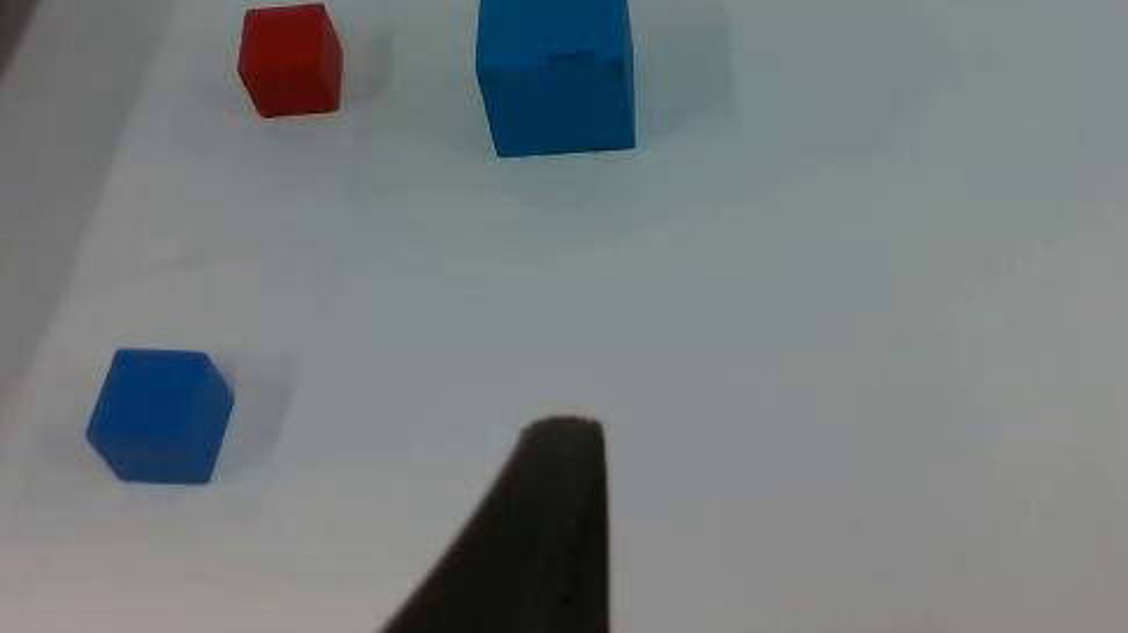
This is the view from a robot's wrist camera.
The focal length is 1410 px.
Prompt: What's the actual width across the small blue cube located at (156, 411)?
Response: The real-world width of the small blue cube located at (156, 411) is close to 4.0 cm.

Prompt: For this image, determine the depth of the small red cube located at (291, 59).
Response: The range from the camera to the small red cube located at (291, 59) is 50.1 cm.

Prompt: Roughly how far is the small blue cube located at (156, 411) from the small red cube located at (291, 59) in the actual scene?
Response: A string stretched from the small blue cube located at (156, 411) to the small red cube located at (291, 59) would measure 13.9 cm.

Prompt: Determine the physical width of the small red cube located at (291, 59).
Response: To grasp the small red cube located at (291, 59), the gripper must open about 3.7 cm.

Prompt: what is distance of the big blue cube located at (555, 56) to the camera
Response: In this image, the depth of the big blue cube located at (555, 56) is roughly 46.4 cm.

